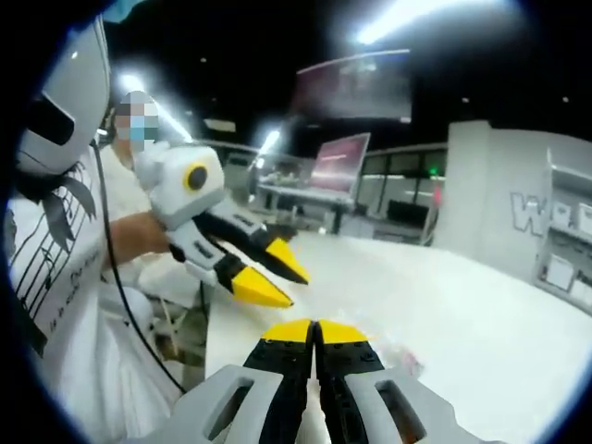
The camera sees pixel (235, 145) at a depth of 4.39 m.
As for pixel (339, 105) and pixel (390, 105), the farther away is pixel (339, 105).
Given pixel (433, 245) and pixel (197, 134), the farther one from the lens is pixel (197, 134).
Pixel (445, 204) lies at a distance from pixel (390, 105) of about 2.45 m.
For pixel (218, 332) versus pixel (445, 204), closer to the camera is pixel (218, 332).
